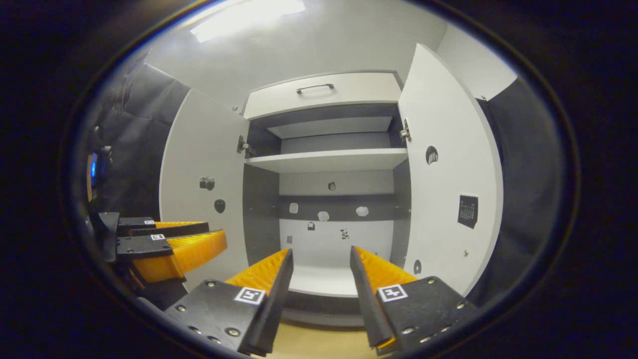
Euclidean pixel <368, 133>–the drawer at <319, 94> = 29 cm.
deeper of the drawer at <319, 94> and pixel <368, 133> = Pixel <368, 133>.
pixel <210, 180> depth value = 36 cm.
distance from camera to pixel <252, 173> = 53 cm.
